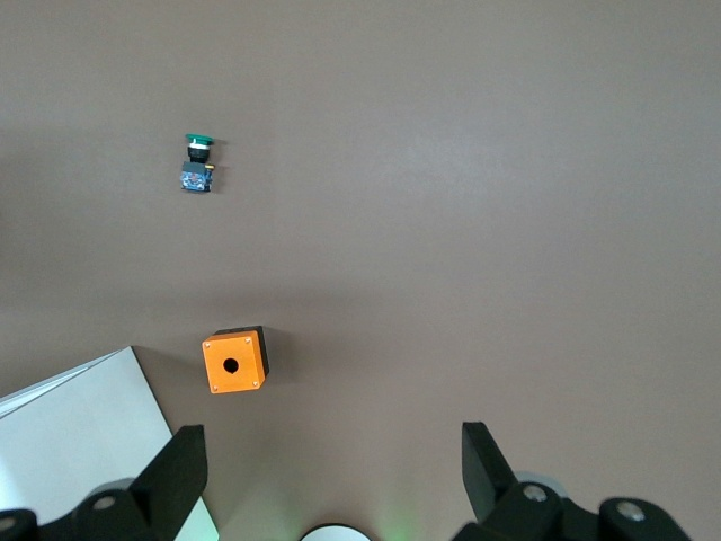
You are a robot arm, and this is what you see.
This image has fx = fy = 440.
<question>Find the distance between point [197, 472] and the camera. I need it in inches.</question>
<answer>Estimated at 5.6 in.</answer>
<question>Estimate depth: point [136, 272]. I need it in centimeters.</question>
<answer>It's 66.5 cm away.</answer>
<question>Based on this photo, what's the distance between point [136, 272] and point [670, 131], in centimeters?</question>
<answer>About 81.0 cm.</answer>
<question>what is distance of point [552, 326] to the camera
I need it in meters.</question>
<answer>It's 0.657 m away.</answer>
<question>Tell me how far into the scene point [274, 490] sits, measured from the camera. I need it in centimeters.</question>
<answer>Around 71.0 cm.</answer>
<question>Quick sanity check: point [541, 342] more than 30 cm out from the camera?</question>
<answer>Yep</answer>
